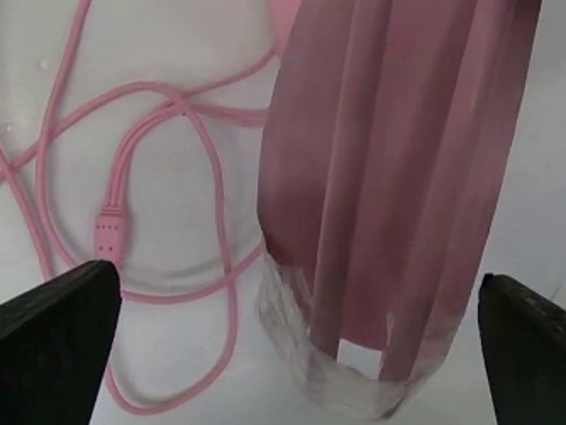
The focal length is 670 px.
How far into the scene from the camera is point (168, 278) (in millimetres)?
346

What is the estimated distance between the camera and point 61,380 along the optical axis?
0.398 ft

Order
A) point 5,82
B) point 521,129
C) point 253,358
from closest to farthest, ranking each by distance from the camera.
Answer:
point 5,82
point 253,358
point 521,129

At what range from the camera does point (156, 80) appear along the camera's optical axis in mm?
332

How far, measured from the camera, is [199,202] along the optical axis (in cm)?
34.7

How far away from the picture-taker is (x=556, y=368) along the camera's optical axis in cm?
9.6

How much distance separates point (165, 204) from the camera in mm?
341

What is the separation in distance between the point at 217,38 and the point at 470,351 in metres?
0.243

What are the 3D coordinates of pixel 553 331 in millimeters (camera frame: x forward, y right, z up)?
(99, 41, -18)

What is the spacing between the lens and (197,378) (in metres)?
0.358

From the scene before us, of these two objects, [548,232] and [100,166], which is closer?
[100,166]

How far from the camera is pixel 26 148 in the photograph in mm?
317

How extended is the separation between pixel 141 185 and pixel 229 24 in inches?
3.65

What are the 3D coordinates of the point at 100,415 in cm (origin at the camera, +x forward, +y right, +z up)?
(34.4, -9.2, -10.3)

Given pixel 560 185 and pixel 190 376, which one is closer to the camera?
pixel 190 376

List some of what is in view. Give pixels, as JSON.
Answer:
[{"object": "cable", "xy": [105, 224]}, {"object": "pink headband", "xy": [407, 85]}]

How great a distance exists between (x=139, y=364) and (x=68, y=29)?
0.169 m

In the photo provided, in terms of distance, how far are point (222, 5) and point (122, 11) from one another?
4.9 cm
